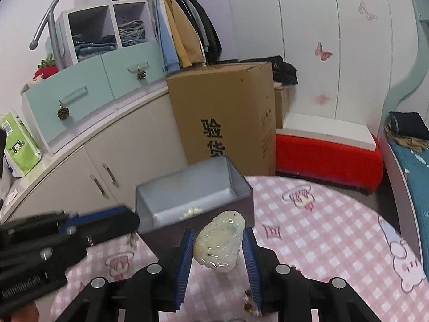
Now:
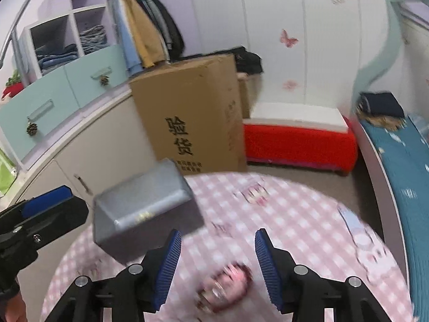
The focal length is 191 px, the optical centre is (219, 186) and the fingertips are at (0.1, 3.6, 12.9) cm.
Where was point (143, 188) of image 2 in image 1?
[190, 183]
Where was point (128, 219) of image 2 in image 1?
[170, 213]
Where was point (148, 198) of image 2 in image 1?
[195, 194]
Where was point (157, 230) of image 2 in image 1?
[203, 227]
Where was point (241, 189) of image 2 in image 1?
[289, 193]
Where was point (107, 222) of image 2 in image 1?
[147, 214]
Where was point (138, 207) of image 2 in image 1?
[182, 202]
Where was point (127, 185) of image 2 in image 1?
[172, 178]
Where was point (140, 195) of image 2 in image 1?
[186, 189]
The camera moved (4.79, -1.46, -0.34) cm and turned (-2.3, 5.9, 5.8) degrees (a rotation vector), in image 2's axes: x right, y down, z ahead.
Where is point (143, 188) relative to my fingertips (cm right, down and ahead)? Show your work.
Match in image 1: (190, 183)
Lens distortion: too large to triangulate
Estimated depth ≈ 25.1 cm
Right of the camera ≈ -10.5 cm
Down from the camera ≈ 0.3 cm
Offset = (right, down, depth) − fingertips = (-10.5, 0.3, 25.1) − (0.1, 3.6, 12.9) = (-10.6, -3.3, 12.2) cm
Between the fingers? no
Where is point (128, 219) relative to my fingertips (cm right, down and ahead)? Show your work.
Match in image 1: (170, 213)
Lens distortion: too large to triangulate
Estimated depth ≈ 21.2 cm
Right of the camera ≈ -11.0 cm
Down from the camera ≈ 4.1 cm
Offset = (right, down, depth) − fingertips = (-11.0, 4.1, 21.2) − (0.1, 3.6, 12.9) = (-11.1, 0.5, 8.3) cm
Between the fingers? no
